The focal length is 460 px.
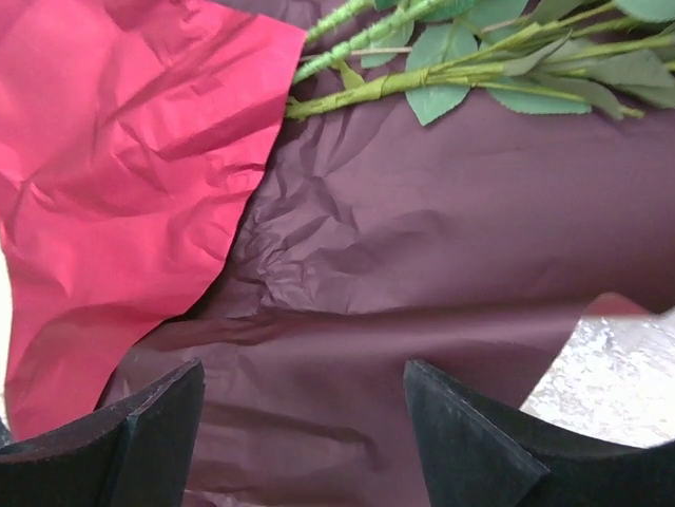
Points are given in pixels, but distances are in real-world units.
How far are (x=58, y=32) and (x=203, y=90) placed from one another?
12.3cm

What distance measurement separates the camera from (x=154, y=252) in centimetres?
26.2

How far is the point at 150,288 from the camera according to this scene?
0.26 m

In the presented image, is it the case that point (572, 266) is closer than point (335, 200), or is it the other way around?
point (572, 266)

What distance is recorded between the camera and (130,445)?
0.08m

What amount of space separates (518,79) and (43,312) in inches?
11.77

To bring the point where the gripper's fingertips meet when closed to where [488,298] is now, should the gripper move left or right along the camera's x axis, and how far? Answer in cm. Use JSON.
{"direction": "right", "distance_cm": 8.2}

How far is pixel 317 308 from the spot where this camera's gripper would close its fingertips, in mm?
100

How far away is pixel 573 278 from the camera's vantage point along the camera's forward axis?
20.9cm

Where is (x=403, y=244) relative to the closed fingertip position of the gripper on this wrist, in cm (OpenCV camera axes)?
(4.3, -4.2, 8.3)

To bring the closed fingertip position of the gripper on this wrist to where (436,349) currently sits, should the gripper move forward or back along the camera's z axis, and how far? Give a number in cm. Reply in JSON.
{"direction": "forward", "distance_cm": 5.6}

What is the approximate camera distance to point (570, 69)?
187 millimetres

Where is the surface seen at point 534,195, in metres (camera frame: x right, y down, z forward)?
(0.088, -0.026, 0.211)

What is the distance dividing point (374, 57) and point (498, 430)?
0.618 ft

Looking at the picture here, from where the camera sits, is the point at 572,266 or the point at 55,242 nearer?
the point at 572,266

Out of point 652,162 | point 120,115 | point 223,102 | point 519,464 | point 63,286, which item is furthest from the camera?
point 63,286

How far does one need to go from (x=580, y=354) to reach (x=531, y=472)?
0.16m

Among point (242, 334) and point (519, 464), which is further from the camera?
point (242, 334)

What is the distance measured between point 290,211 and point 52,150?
17.2 cm

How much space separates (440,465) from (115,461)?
0.241 feet

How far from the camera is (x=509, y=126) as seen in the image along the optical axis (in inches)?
8.34

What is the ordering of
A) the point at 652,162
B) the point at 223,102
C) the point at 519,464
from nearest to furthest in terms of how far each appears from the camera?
the point at 519,464 < the point at 652,162 < the point at 223,102

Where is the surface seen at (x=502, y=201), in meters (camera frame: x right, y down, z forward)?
(0.075, -0.024, 0.215)

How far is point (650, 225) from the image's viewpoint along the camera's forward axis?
0.652 ft

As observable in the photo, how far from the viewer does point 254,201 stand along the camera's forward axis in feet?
0.82

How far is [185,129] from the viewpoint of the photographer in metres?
0.24

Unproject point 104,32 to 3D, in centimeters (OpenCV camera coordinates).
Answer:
(-13.7, -13.0, 26.1)
